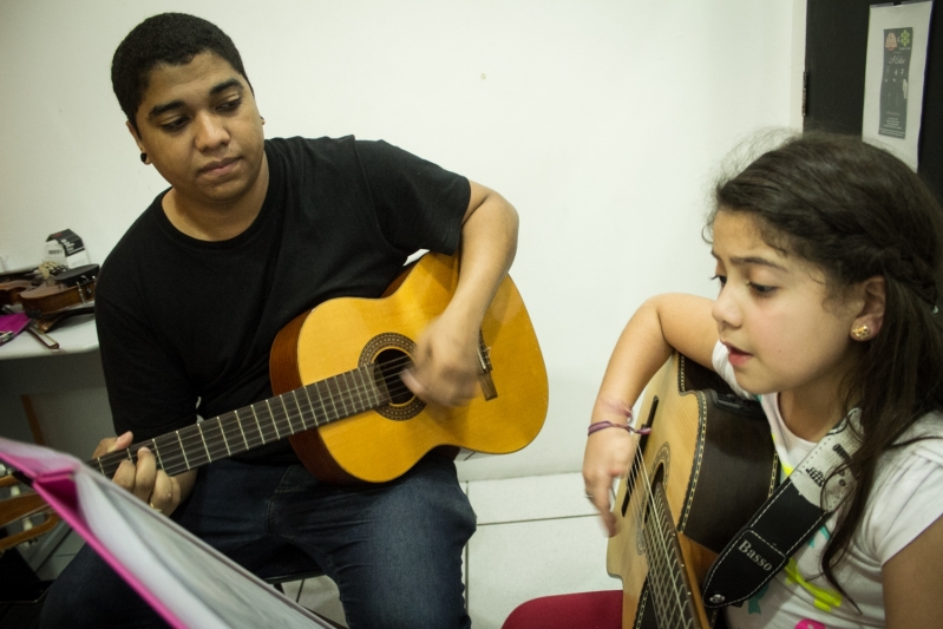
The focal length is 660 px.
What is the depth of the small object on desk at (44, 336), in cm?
187.5
